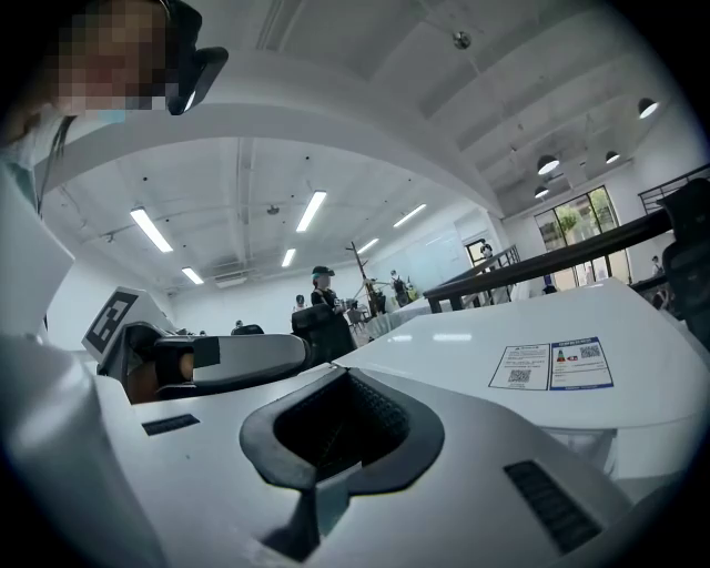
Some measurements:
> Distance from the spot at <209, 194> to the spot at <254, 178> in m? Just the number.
0.82
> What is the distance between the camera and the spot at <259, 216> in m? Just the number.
3.16
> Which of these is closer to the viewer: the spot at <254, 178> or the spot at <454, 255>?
spot at <254, 178>
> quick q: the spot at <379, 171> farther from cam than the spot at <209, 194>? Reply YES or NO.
YES
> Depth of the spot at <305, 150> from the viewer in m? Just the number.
2.18
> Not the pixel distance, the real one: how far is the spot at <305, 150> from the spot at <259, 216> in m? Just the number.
1.73
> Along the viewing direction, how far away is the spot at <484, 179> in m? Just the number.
3.18
